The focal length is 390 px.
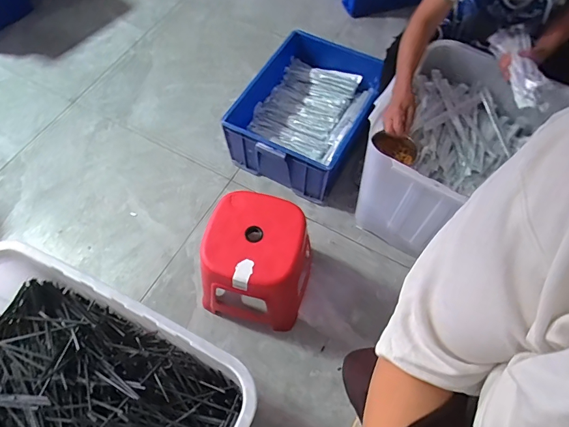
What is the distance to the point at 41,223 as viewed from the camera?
1321mm

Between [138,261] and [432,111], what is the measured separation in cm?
100.6

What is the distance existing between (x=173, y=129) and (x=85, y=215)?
46.9 centimetres

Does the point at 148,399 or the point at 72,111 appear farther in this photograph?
the point at 72,111

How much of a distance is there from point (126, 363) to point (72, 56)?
145.5 centimetres

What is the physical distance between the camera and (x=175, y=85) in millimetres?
1641

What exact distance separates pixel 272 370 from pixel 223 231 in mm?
466

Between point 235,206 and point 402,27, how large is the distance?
1.42 meters

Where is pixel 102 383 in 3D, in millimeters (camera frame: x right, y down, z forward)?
(-397, 371, 828)

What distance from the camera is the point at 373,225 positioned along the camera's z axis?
1.32 metres

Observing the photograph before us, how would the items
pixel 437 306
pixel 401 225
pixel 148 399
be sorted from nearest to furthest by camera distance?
1. pixel 437 306
2. pixel 148 399
3. pixel 401 225

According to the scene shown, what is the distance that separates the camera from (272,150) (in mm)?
1244

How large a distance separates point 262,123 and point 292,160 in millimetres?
268

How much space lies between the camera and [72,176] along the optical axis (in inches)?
55.43

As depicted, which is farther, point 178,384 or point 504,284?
point 178,384

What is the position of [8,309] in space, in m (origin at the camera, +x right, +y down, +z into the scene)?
(-0.670, 0.233, 0.916)

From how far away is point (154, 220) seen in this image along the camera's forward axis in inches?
52.34

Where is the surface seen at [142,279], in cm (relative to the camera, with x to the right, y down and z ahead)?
(-46.3, 21.4, 124.8)

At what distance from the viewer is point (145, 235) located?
50.73 inches

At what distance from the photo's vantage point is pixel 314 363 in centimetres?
114.9

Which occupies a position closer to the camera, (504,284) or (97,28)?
(504,284)

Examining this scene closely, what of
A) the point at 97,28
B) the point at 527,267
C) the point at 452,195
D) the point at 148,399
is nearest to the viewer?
the point at 527,267

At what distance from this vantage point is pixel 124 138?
4.939ft
